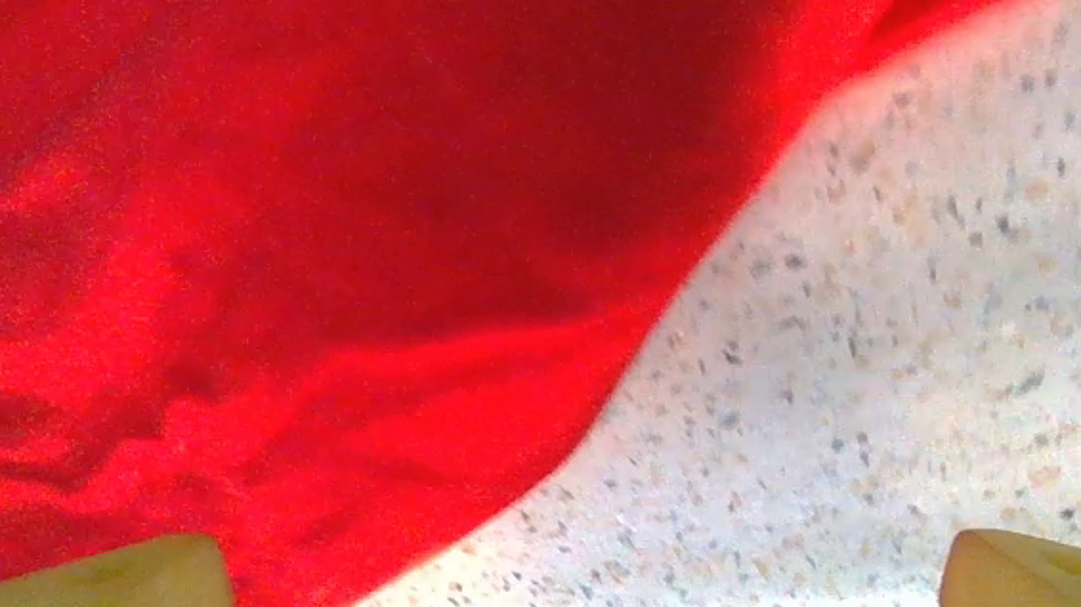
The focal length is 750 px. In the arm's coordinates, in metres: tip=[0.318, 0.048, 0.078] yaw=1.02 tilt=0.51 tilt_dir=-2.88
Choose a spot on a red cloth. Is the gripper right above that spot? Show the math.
Red cloth: at (363, 132)
Where the gripper would land: (699, 429)
Error right in the image: about -0.070 m
Error up in the image: about 0.062 m
Image right, in the arm's axes = (cos(yaw), sin(yaw)) = (cos(1.02), sin(1.02)) = (0.523, 0.852)
Image up, in the arm's axes = (-sin(yaw), cos(yaw)) = (-0.852, 0.523)
Move = error right * image right + error up * image up = -0.070 * (0.523, 0.852) + 0.062 * (-0.852, 0.523) = (-0.089, -0.027) m
New position = tip + move = (0.318, 0.048) + (-0.089, -0.027) = (0.229, 0.021) m
Distance to move = sqrt((-0.089)^2 + (-0.027)^2) = 0.093 m
Lined up (within 0.02 m)? 0.093 >= 0.02, so no
